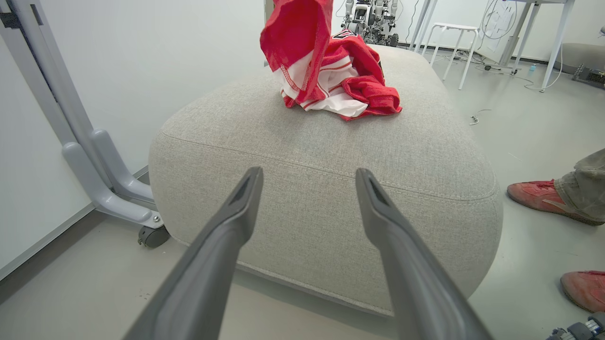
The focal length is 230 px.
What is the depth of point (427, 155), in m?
0.30
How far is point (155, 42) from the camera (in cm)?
63.5
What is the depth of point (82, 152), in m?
0.50
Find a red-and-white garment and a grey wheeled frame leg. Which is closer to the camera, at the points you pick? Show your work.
Red-and-white garment: at (297, 43), depth ≈ 30.8 cm
Grey wheeled frame leg: at (104, 189), depth ≈ 55.7 cm
Depths: 30.8 < 55.7
Closer: red-and-white garment
